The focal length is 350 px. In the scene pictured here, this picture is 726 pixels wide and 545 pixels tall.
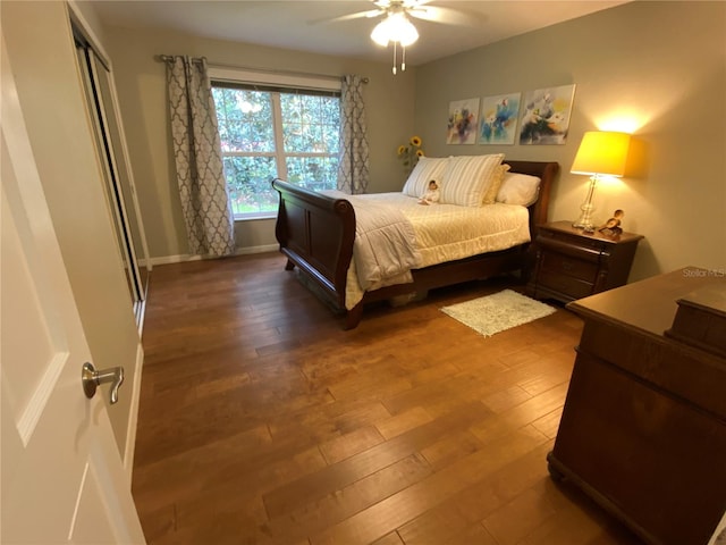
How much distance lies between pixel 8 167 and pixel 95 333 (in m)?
1.06

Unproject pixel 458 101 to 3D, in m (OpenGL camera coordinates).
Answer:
(1.13, 2.01, -4.12)

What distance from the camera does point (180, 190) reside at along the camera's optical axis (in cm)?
378

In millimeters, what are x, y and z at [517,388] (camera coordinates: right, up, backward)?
(865, -649, -1961)

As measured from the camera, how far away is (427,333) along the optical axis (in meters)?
2.54

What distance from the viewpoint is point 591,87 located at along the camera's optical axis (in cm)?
289

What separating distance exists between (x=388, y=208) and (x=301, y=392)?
4.82 ft

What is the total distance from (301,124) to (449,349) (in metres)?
3.35

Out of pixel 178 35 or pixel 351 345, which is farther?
pixel 178 35

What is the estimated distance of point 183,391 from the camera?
1.94m

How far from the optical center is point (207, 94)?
143 inches

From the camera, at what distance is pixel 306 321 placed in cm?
269

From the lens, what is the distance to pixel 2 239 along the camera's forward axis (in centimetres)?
48

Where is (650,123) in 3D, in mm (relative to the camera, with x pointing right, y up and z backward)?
(2113, 1096, -2580)

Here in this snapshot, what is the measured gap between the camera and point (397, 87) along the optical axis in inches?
184

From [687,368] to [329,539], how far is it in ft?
4.06

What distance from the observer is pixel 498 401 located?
1865 millimetres

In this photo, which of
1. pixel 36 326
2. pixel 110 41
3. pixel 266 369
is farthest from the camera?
pixel 110 41

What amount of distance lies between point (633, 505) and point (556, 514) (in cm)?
26

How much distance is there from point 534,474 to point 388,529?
66 cm

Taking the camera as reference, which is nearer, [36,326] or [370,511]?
[36,326]

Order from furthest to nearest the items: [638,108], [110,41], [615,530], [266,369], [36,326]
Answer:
[110,41], [638,108], [266,369], [615,530], [36,326]

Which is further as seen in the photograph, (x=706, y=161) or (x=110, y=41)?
(x=110, y=41)
